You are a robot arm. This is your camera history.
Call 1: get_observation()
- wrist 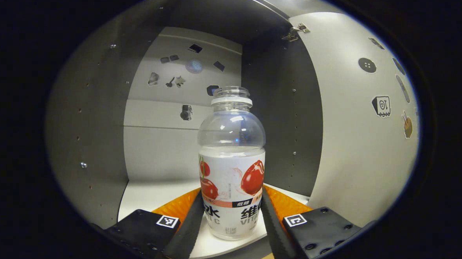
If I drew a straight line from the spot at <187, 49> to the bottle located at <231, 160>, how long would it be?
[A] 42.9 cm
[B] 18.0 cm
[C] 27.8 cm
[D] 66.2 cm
[A] 42.9 cm
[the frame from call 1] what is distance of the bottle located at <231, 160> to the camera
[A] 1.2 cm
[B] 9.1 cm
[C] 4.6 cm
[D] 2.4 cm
[B] 9.1 cm
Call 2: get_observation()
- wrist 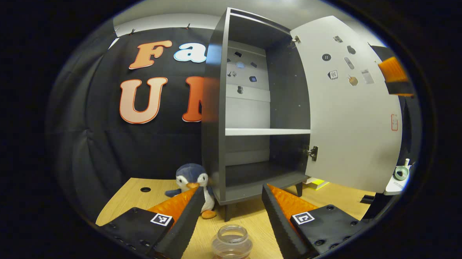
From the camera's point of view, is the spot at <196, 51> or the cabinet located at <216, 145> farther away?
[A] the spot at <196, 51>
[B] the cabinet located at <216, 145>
[A] the spot at <196, 51>
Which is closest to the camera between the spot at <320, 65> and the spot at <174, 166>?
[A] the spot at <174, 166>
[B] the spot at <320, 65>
[B] the spot at <320, 65>
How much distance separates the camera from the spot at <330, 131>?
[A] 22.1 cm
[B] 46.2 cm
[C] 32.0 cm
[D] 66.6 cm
[C] 32.0 cm
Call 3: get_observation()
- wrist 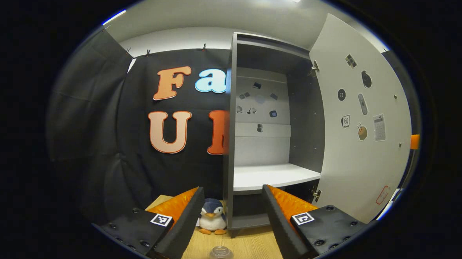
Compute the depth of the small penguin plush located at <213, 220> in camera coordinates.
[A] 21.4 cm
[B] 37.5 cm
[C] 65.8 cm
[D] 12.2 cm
[B] 37.5 cm
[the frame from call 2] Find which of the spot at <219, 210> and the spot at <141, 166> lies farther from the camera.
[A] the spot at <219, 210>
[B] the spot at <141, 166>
[B] the spot at <141, 166>
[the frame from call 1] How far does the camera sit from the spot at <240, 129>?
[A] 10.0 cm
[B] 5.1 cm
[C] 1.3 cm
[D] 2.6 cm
[A] 10.0 cm
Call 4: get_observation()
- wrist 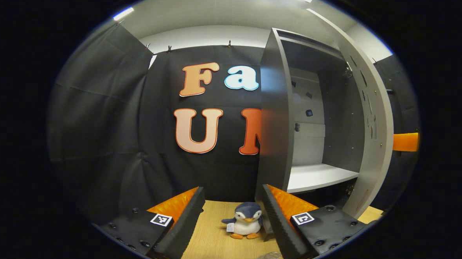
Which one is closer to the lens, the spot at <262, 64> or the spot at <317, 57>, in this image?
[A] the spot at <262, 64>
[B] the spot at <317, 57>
[B] the spot at <317, 57>
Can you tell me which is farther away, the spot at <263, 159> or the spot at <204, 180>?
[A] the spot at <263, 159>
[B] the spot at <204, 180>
[B] the spot at <204, 180>
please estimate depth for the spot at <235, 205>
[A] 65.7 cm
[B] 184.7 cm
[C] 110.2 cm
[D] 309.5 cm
[A] 65.7 cm
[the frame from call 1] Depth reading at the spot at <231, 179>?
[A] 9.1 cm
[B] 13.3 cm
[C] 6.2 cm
[A] 9.1 cm
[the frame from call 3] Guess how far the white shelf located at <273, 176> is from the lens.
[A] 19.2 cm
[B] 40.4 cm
[B] 40.4 cm
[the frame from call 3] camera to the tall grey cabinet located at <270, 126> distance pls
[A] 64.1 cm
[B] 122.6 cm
[A] 64.1 cm
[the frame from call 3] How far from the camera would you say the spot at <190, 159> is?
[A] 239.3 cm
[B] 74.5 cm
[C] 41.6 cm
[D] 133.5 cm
[B] 74.5 cm
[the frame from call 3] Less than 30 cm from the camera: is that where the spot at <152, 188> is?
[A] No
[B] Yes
[A] No
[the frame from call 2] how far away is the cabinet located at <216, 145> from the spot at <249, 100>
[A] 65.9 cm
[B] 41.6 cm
[B] 41.6 cm
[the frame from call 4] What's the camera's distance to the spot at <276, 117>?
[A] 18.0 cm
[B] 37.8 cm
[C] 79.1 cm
[B] 37.8 cm
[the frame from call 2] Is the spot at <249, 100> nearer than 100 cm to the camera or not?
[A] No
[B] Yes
[B] Yes
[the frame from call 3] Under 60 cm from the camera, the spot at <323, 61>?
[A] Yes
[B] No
[A] Yes
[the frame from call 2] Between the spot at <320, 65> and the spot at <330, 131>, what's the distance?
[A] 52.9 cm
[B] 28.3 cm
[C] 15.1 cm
[B] 28.3 cm
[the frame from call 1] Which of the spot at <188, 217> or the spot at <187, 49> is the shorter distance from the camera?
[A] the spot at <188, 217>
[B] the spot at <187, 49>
[A] the spot at <188, 217>
